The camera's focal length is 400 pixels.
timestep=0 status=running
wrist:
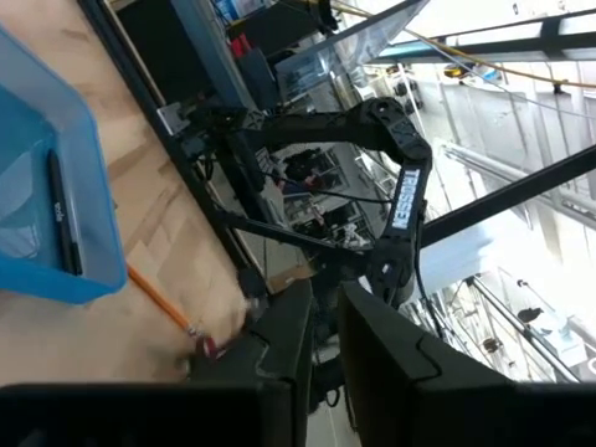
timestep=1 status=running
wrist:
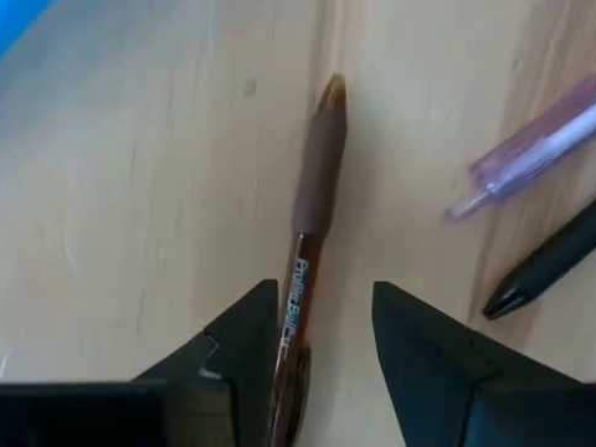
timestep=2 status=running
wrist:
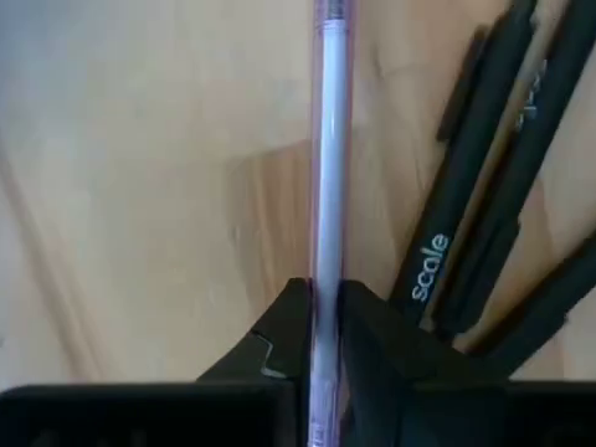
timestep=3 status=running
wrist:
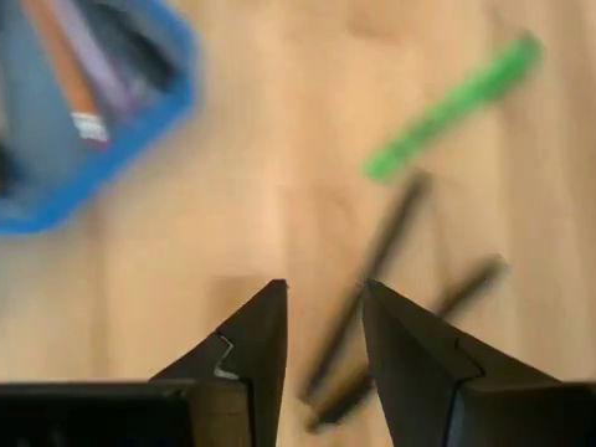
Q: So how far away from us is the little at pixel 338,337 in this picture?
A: 0.225 m
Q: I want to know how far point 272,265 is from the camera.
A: 0.226 m
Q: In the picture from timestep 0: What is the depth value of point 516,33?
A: 1.927 m
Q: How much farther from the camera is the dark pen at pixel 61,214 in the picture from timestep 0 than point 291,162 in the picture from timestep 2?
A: 0.165 m
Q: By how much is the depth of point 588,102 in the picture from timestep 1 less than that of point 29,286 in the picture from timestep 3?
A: 0.094 m
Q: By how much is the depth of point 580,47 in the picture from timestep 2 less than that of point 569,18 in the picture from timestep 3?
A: 0.168 m
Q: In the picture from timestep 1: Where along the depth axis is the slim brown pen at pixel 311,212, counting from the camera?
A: 0.120 m
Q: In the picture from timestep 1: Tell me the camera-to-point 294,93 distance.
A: 0.119 m
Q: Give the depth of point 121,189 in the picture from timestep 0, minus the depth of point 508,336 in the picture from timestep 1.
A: 0.256 m
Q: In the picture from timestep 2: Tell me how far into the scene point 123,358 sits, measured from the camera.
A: 0.120 m
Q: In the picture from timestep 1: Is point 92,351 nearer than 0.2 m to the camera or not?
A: Yes
